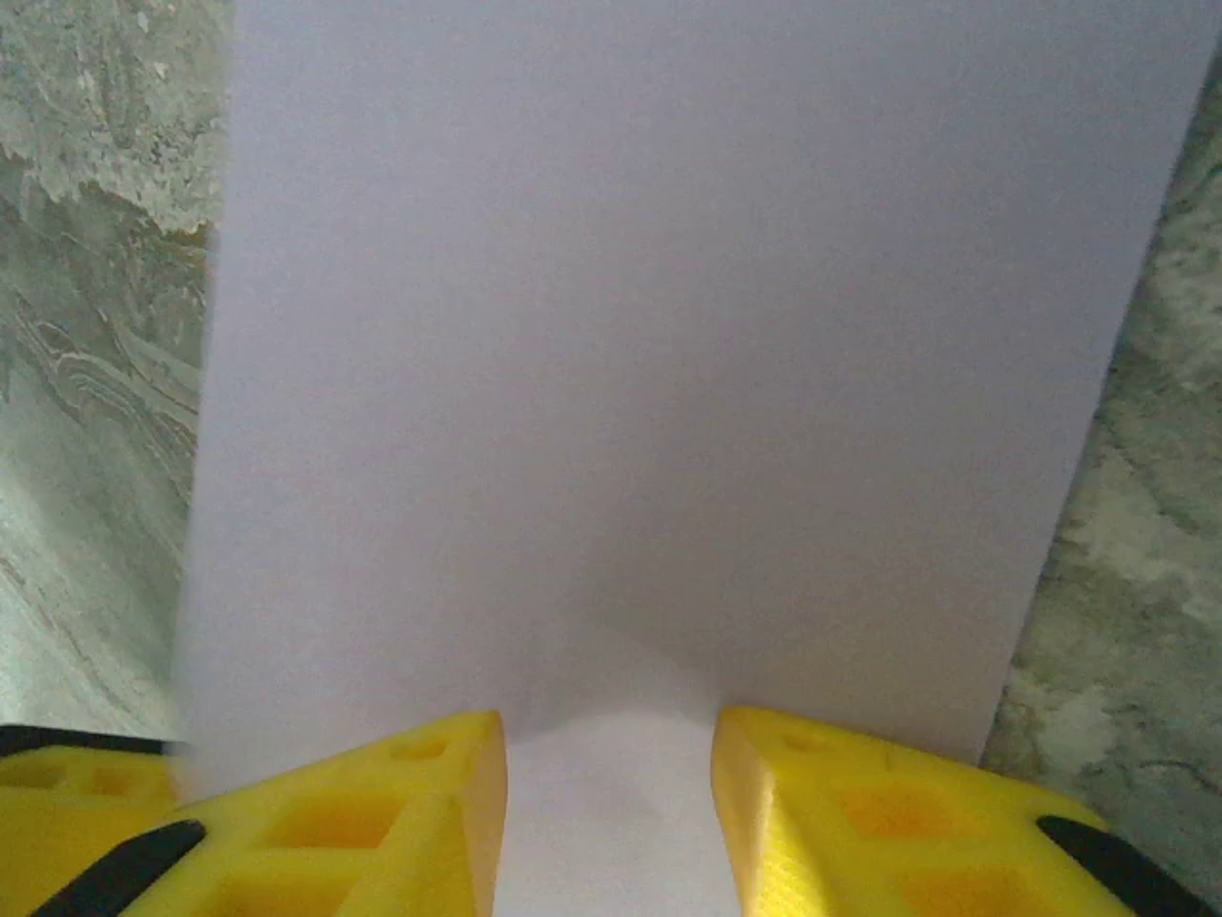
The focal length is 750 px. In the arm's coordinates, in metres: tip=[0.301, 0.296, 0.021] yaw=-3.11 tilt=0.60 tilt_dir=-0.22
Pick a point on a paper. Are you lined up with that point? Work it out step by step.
Paper: at (663, 339)
Going straight down, the gripper lands at: (649, 713)
Offset right in the image ≈ 0.003 m
Offset up in the image ≈ 0.050 m
Image right, in the arm's axes = (cos(yaw), sin(yaw)) = (cos(-3.11), sin(-3.11)) = (-1.000, -0.032)
Image up, in the arm's axes = (-sin(yaw), cos(yaw)) = (0.032, -1.000)
Move = offset right · image right + offset up · image up = 0.003 · (-1.000, -0.032) + 0.050 · (0.032, -1.000) = (-0.001, -0.050) m
New position = tip + move = (0.301, 0.296) + (-0.001, -0.050) = (0.300, 0.246) m
Length of the move = √((-0.001)² + (-0.050)²) = 0.050 m
Lined up (within 0.02 m)? 0.050 ≥ 0.02, so no
